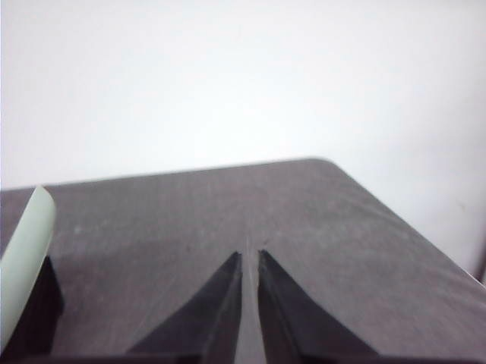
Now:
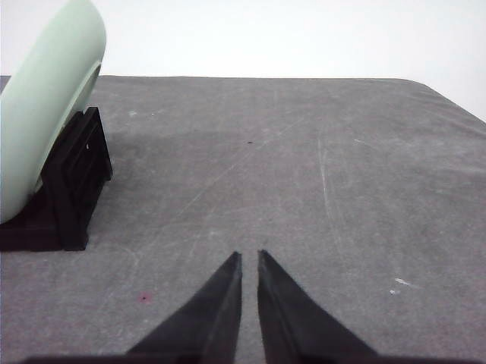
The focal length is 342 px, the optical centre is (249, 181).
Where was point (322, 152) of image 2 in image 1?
[249, 250]
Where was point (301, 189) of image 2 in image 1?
hidden
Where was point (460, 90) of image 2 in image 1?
[362, 161]
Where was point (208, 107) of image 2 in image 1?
[148, 212]
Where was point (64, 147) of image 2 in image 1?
[25, 315]
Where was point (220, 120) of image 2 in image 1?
[160, 226]
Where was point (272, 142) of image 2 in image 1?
[207, 245]
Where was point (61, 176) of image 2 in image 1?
[26, 344]
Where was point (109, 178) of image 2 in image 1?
[62, 313]
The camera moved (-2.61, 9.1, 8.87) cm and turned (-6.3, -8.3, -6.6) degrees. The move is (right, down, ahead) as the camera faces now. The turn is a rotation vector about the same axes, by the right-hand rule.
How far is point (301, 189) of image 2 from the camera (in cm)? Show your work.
Same point in image 1: hidden, so can't triangulate
Depth by eye ≈ 36.9 cm
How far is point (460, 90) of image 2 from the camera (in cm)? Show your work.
Same point in image 1: (362, 161)
Lens distortion: small
Without the rotation = (362, 161) rotated by (6.3, 8.3, 6.6) degrees = (426, 138)
Parallax in y = 138 − 90 = 48 px
Pixels from centre = 138 − 181 = -43 px
Depth = (focal length × move down − pixels from centre × move ahead) / parallax = (342 × 9.1 − (-43) × 8.87) / 48 = (3112.2 − (-381.41)) / 48 = 3493.61 / 48 = 72.8 cm
